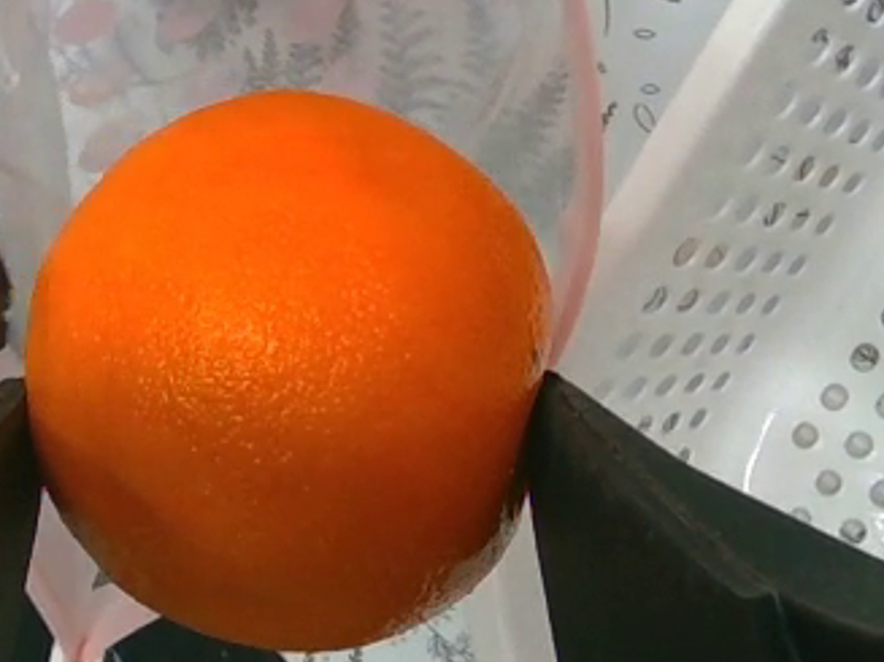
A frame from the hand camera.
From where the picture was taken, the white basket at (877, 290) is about 24.8 cm away.
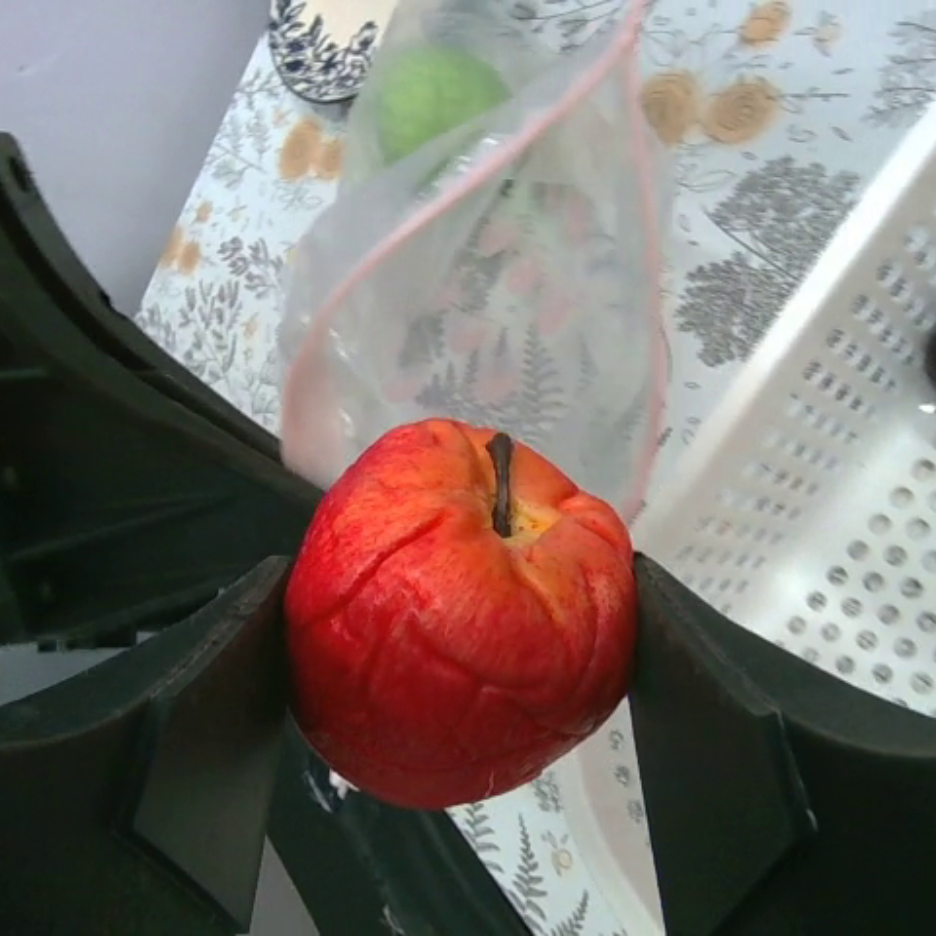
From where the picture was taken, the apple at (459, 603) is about 10.9 cm away.
